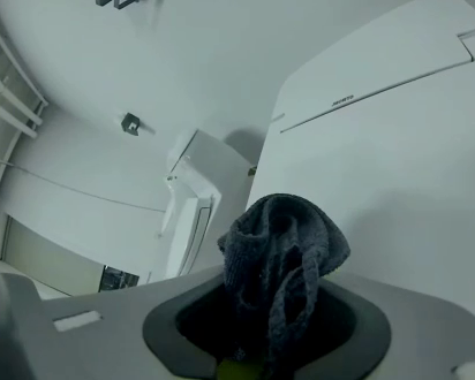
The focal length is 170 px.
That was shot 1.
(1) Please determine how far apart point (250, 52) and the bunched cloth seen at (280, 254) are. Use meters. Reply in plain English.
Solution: It comes to 0.580 m.
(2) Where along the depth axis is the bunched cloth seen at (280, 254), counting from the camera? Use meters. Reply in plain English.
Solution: Close to 0.083 m.
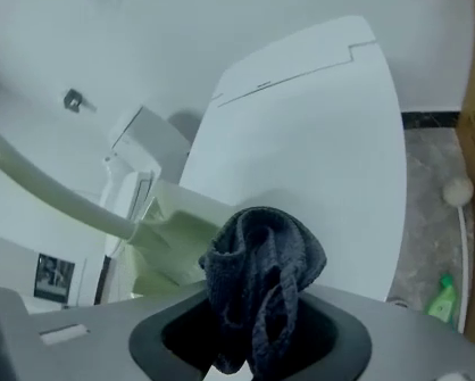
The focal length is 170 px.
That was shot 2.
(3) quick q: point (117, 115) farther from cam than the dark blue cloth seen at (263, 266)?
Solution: yes
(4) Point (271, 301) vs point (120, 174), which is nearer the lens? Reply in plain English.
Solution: Point (271, 301), by the look of it.
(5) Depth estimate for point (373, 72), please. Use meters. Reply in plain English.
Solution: About 0.162 m from the camera.
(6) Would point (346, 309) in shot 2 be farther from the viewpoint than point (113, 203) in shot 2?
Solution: no
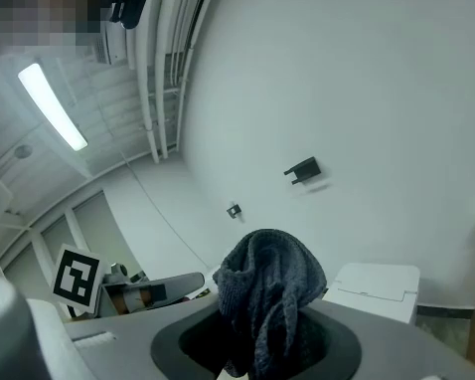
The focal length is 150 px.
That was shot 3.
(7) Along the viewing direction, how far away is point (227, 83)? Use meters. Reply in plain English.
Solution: The camera is 1.077 m from point (227, 83).
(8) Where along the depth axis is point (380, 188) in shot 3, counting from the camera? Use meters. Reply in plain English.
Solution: 0.484 m, roughly.
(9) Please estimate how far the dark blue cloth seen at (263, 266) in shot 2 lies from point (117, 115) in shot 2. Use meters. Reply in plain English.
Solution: Around 1.511 m, point to point.
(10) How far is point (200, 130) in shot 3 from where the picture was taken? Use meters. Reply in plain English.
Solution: The camera is 1.788 m from point (200, 130) in shot 3.
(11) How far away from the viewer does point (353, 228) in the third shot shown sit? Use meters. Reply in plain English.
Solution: About 0.650 m from the camera.
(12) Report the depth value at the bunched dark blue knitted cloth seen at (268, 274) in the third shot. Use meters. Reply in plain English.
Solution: It's about 0.077 m away.
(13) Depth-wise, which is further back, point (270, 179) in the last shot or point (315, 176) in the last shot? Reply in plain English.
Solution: I think point (270, 179) in the last shot.
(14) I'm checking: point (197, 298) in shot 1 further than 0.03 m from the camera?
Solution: yes
